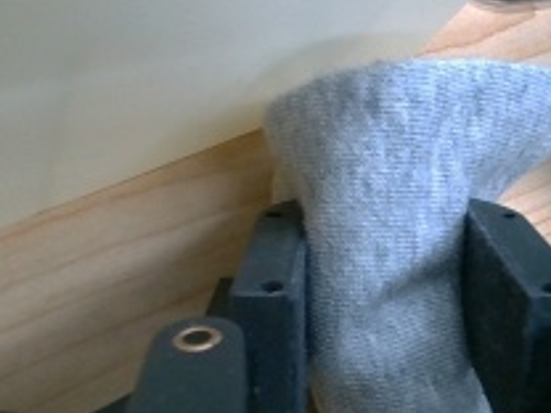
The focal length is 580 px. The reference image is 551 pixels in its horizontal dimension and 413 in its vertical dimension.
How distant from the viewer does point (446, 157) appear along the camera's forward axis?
0.089 meters

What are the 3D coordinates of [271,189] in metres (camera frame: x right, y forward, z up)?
(-0.001, 0.123, 0.004)

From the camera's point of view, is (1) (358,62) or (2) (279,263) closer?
(2) (279,263)

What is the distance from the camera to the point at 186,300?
0.106m

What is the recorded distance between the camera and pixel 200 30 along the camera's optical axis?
71 mm

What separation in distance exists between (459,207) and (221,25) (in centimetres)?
4.6

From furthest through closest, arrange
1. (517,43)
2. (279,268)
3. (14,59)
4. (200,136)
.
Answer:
(517,43), (200,136), (279,268), (14,59)

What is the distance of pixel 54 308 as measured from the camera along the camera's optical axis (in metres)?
0.097

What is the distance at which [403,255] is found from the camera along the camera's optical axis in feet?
0.282

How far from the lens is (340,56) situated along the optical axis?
0.360 feet

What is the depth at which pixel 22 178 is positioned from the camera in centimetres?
8.2

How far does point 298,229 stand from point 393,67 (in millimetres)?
29

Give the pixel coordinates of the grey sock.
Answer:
(417,255)

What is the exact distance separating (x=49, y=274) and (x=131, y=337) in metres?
0.017

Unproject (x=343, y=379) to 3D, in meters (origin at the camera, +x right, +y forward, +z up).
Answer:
(0.010, 0.083, -0.025)

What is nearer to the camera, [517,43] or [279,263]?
[279,263]

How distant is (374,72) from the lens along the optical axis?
3.36 inches

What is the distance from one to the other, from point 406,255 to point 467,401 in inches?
0.96
